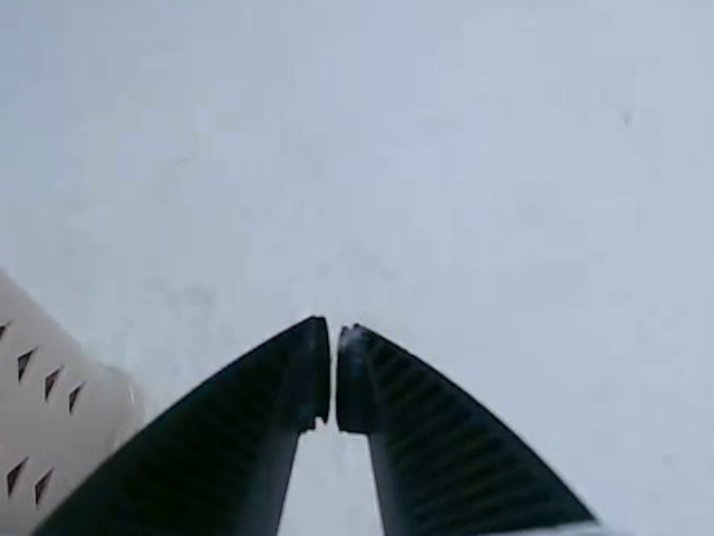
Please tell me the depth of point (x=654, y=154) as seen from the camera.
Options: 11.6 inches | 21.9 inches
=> 11.6 inches
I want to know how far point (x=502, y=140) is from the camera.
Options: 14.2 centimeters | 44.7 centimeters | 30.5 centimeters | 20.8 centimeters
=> 30.5 centimeters
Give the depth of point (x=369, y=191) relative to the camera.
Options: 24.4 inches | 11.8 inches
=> 11.8 inches
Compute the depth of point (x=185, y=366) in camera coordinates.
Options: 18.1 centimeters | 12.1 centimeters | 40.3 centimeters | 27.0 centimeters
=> 27.0 centimeters
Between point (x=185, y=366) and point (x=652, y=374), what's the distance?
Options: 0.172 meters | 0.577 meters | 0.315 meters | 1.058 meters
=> 0.172 meters
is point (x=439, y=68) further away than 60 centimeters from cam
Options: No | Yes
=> No
